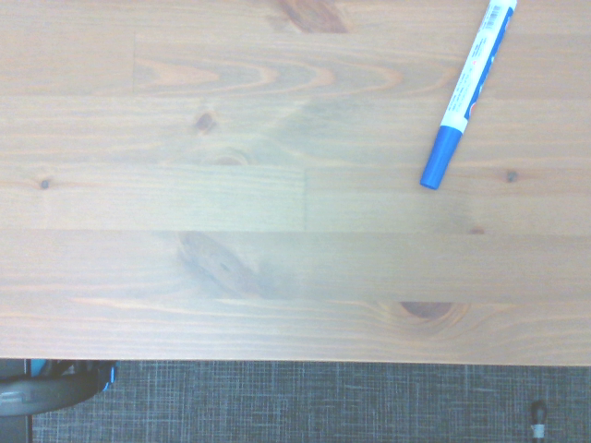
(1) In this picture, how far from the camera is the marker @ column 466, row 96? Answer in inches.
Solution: Roughly 14.3 in from the viewpoint.
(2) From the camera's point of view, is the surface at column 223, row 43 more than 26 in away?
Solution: no
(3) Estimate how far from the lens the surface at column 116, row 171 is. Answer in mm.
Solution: That's 382 mm.
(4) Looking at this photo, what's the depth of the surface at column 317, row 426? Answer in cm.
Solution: 103.1 cm.
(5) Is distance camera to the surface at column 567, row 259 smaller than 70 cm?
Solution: yes
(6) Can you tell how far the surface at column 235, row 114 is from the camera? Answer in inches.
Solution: I'd say 15.0 in.
